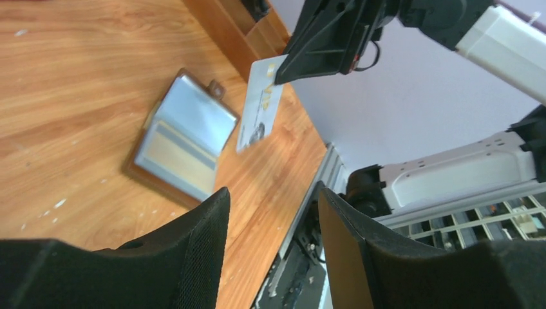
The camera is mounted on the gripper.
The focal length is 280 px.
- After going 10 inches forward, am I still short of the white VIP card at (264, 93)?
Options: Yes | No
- No
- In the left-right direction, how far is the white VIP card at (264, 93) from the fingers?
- 0.013 metres to the left
